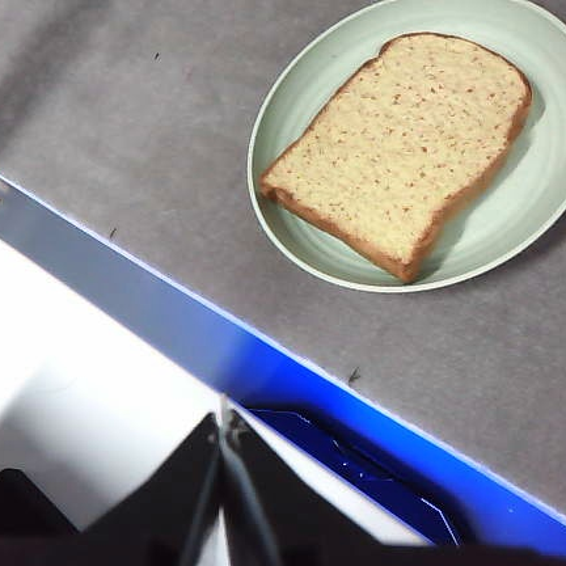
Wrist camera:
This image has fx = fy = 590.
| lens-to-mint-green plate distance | 32.4 cm. |
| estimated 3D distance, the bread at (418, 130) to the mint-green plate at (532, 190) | 7.1 cm. |
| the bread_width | 13.8 cm. |
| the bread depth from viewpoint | 34.2 cm. |
